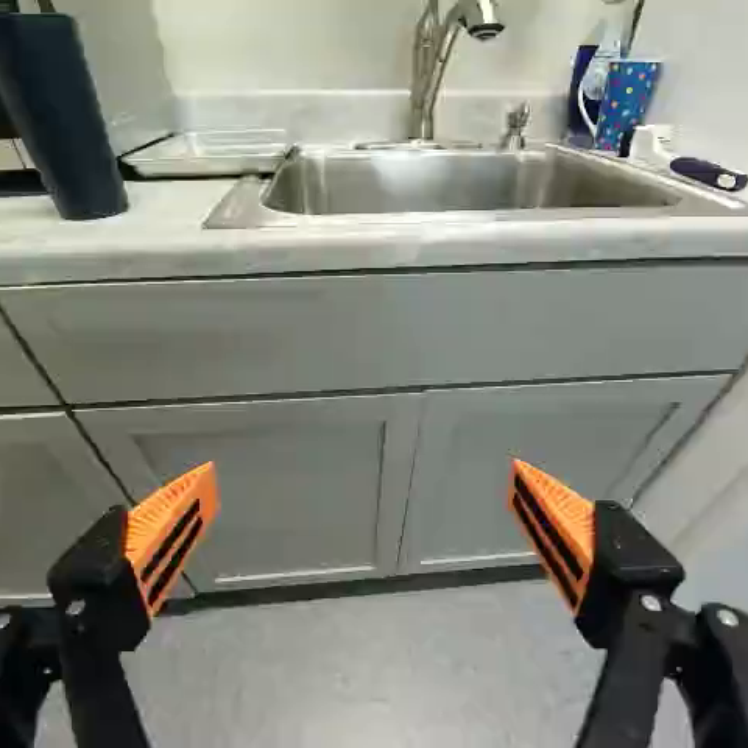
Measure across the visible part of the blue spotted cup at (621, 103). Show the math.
Physical size ≈ 7.9 cm
Edge pixels: (603, 99), (646, 109)
Apparent size = sqrt((646 - 603)^2 + (109 - 99)^2) = 44 px
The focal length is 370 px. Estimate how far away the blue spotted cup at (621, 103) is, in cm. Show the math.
Distance = focal length * physical size / apparent size = 370 * 7.9 / 44 = 66.4 cm
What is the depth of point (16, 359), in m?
0.425
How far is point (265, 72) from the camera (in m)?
0.744
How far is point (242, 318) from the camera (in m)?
0.413
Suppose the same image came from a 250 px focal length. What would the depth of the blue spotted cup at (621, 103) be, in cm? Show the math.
Distance = focal length * physical size / apparent size = 250 * 7.9 / 44 = 44.9 cm
